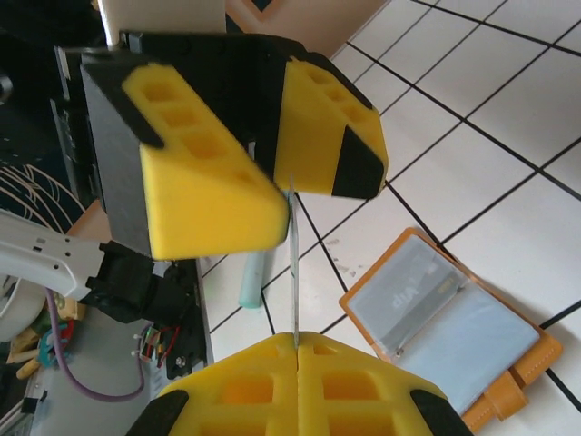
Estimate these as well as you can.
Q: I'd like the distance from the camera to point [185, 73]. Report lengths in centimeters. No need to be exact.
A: 14
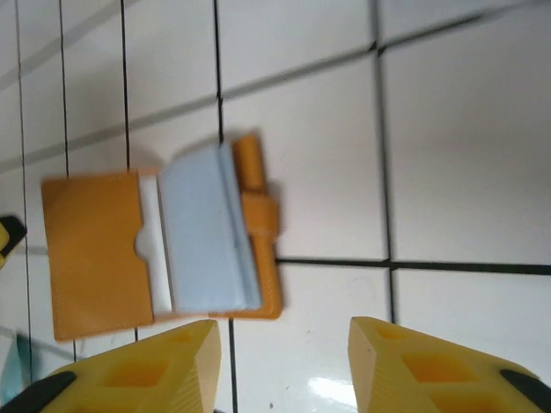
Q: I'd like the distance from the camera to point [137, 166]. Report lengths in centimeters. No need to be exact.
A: 27
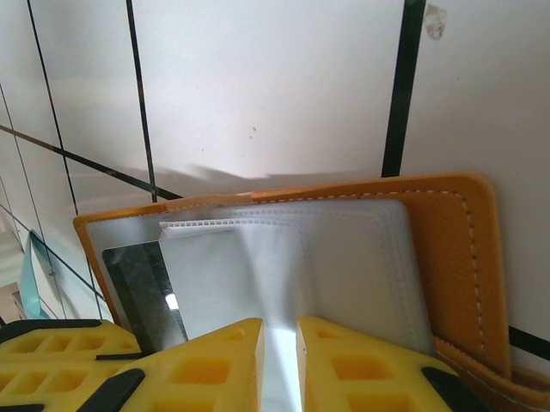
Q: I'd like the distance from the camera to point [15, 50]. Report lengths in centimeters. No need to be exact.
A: 20
